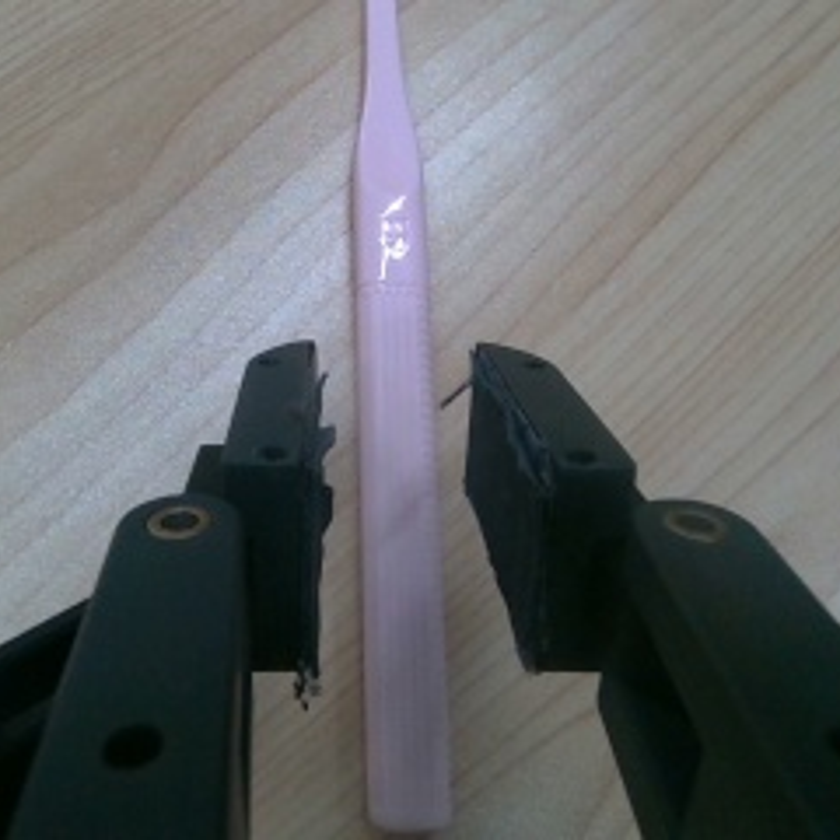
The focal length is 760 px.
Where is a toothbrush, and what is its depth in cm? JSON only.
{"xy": [404, 691], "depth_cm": 12.3}
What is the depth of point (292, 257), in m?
0.137
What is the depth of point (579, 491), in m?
0.077
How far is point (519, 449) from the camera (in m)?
0.086
